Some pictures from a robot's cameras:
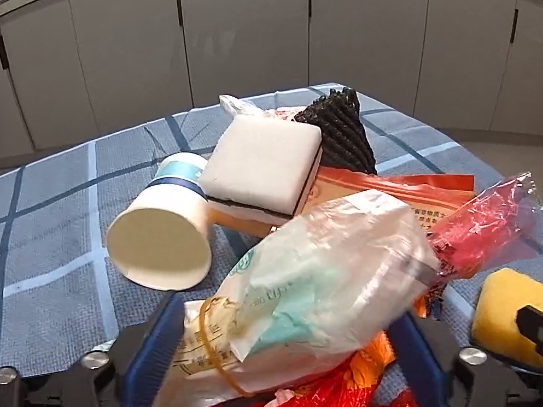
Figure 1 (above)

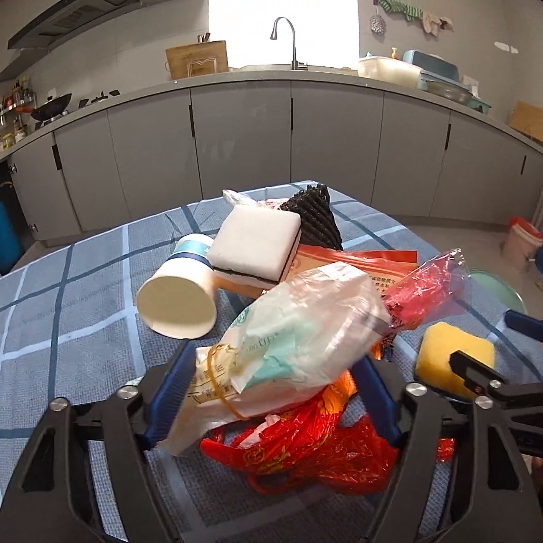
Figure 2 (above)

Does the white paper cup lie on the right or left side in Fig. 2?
left
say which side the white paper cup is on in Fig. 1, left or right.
left
